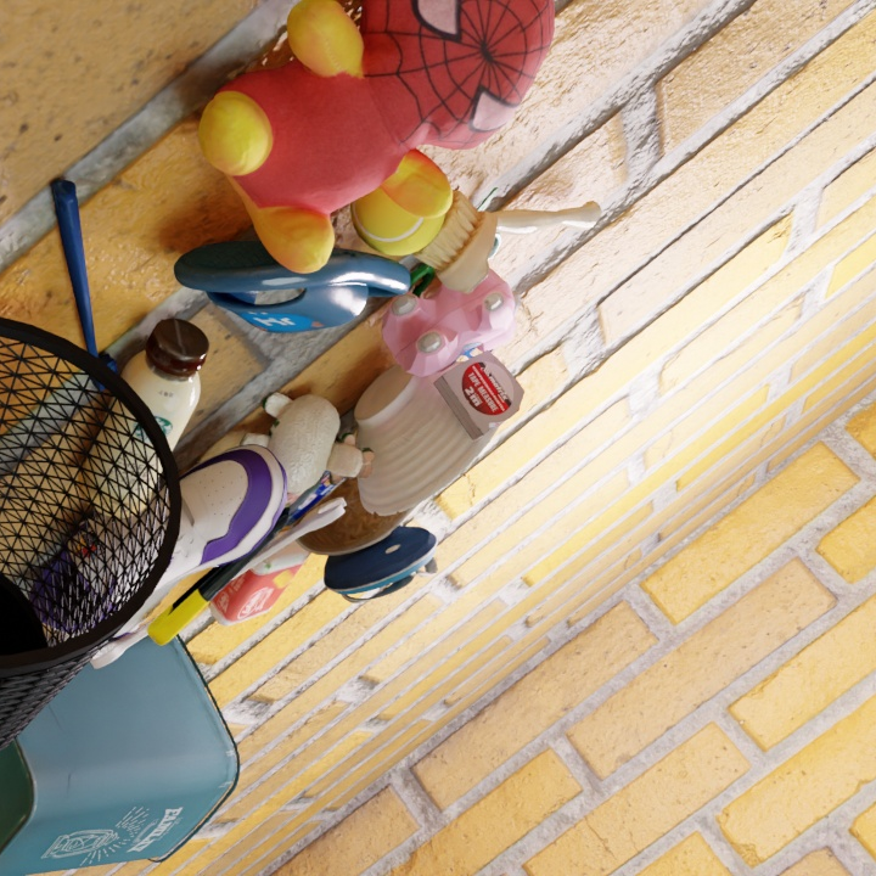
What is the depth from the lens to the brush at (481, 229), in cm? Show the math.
Edge pixels: (416, 294), (594, 201)
Physical size across the line of sight ~ 15.9 cm
Apparent size = sqrt((594 - 416)**2 + (294 - 201)**2) = 201 px
Focal length ~ 1120 px
Distance from the camera = focal length * physical size / apparent size = 1120 * 15.9 / 201 = 88.6 cm
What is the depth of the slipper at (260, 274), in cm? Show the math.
Edge pixels: (173, 266), (409, 290)
Physical size across the line of sight ~ 15.8 cm
Apparent size = sqrt((409 - 173)**2 + (290 - 266)**2) = 237 px
Distance from the camera = focal length * physical size / apparent size = 1120 * 15.8 / 237 = 74.7 cm
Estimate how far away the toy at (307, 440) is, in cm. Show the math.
Edge pixels: (273, 393), (345, 479)
Physical size across the line of sight ~ 9.5 cm
Apparent size = sqrt((345 - 273)**2 + (479 - 393)**2) = 112 px
Distance from the camera = focal length * physical size / apparent size = 1120 * 9.5 / 112 = 95.0 cm
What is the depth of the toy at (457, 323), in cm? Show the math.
Edge pixels: (387, 348), (513, 294)
Physical size across the line of sight ~ 11.5 cm
Apparent size = sqrt((513 - 387)**2 + (348 - 294)**2) = 137 px
Distance from the camera = focal length * physical size / apparent size = 1120 * 11.5 / 137 = 94.0 cm
